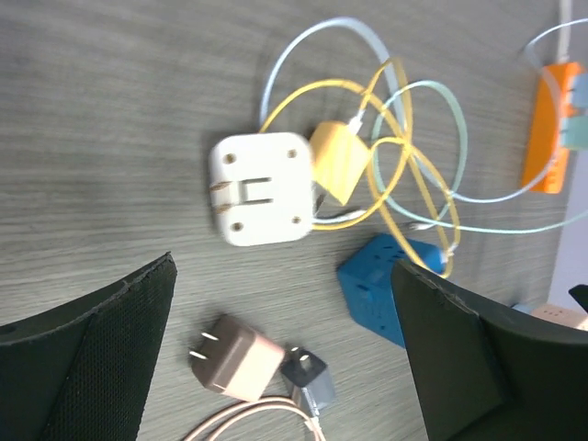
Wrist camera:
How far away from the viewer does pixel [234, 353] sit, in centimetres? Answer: 21.5
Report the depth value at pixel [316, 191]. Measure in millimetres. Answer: 256
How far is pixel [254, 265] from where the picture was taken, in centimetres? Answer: 24.3
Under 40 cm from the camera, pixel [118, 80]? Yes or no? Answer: Yes.
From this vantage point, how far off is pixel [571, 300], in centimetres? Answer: 64.1
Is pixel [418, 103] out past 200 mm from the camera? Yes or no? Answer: Yes.
